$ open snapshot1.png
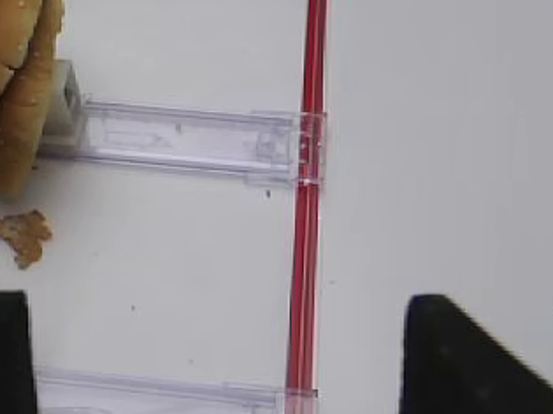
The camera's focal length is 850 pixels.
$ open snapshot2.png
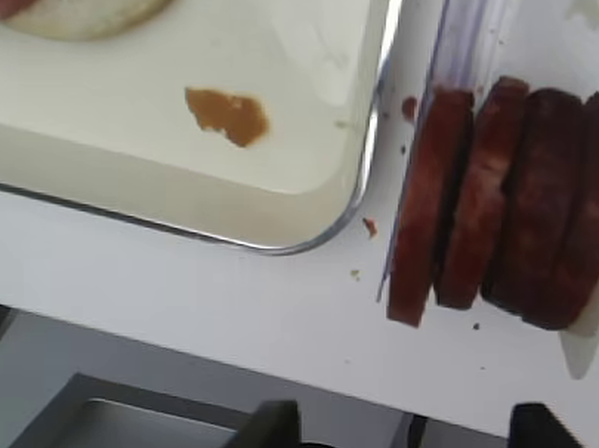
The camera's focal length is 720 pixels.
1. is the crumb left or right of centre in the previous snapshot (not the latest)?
left
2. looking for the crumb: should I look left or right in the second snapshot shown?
right
